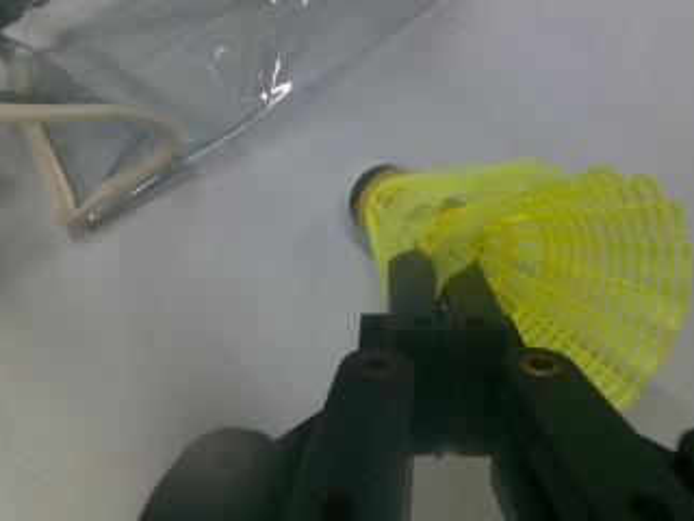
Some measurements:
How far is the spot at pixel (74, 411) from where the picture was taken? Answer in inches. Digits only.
7.4
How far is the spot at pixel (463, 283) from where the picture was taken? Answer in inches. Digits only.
3.6
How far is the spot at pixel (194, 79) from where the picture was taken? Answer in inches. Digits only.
10.6
